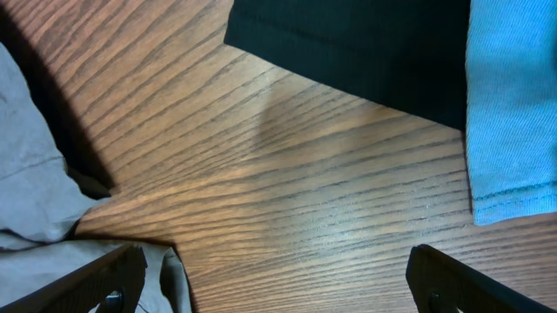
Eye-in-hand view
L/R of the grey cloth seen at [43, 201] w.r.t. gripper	Left.
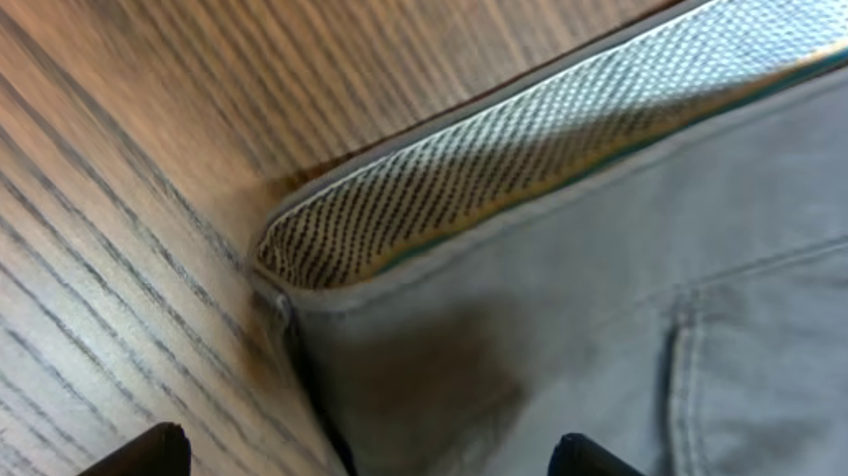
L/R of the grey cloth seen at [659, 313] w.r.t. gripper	Right.
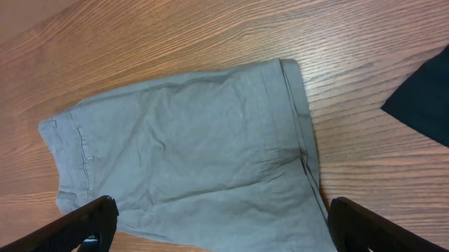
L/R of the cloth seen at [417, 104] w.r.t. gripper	Right.
